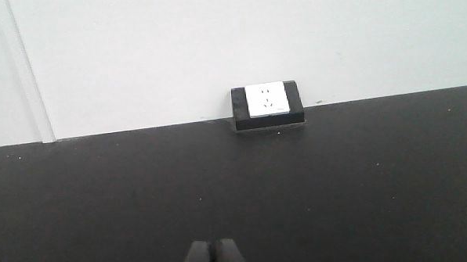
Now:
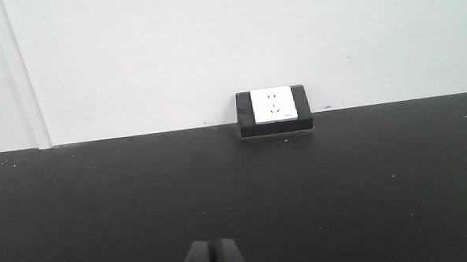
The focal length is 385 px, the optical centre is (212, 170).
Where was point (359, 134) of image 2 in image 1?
[347, 126]
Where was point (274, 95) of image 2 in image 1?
[268, 90]
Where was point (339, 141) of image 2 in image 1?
[329, 134]
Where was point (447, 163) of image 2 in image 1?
[428, 153]
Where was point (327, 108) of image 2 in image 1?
[319, 103]
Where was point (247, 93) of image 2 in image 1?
[242, 88]
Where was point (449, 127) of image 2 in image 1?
[432, 119]
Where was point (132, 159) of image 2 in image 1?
[133, 152]
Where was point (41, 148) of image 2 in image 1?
[45, 141]
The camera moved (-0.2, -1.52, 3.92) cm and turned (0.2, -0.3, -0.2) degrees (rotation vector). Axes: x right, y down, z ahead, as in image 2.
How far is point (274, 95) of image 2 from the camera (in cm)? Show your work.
In image 1: (268, 90)
Lens distortion: small
Without the rotation = (268, 90) rotated by (-0.2, 0.3, 0.2) degrees = (270, 92)
Disparity in x = 270 - 274 = -4 px, too small to triangulate
Depth by eye ≈ 80.4 cm
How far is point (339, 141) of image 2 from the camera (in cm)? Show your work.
In image 1: (329, 134)
Lens distortion: small
Without the rotation = (329, 134) rotated by (-0.2, 0.3, 0.2) degrees = (331, 136)
Disparity in x = 331 - 339 = -8 px, too small to triangulate
Depth by eye ≈ 71.2 cm
